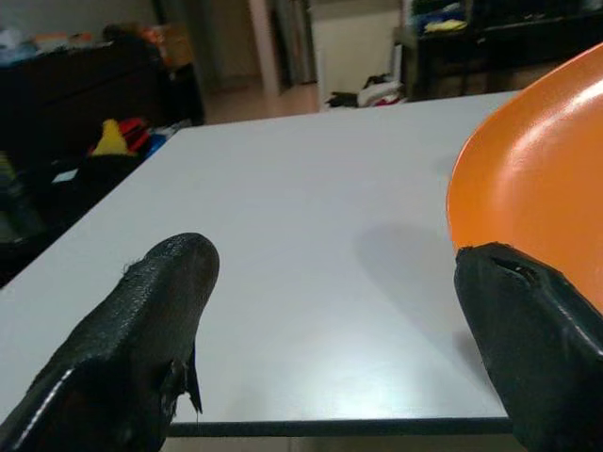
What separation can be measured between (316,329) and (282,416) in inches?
2.89

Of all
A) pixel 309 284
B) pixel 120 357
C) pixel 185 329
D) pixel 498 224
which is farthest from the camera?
pixel 309 284

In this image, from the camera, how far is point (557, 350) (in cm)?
6.4

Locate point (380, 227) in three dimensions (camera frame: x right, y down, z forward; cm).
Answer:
(8.0, -0.2, 41.0)

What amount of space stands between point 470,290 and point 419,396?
0.179 metres

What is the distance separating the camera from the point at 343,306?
31.9cm

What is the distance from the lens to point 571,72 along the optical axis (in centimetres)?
22.1

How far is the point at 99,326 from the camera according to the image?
62mm

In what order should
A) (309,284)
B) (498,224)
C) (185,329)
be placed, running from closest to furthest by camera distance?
1. (185,329)
2. (498,224)
3. (309,284)

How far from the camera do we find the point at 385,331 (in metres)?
0.291

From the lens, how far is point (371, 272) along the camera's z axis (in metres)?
0.350

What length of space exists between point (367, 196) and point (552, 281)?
40.6 cm

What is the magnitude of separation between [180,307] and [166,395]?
16 millimetres

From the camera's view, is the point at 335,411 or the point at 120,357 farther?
the point at 335,411

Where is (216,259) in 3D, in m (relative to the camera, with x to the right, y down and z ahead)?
(-0.024, 0.008, 0.104)

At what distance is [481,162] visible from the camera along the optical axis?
0.755 feet

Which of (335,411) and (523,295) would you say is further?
(335,411)

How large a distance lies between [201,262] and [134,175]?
63.0 centimetres

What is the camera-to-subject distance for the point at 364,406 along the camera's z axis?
0.243 meters

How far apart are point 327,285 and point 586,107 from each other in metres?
0.221

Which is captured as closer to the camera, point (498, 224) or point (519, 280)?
point (519, 280)

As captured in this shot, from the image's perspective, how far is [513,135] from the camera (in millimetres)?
233

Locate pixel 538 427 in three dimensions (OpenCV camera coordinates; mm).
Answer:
(42, 35, 69)
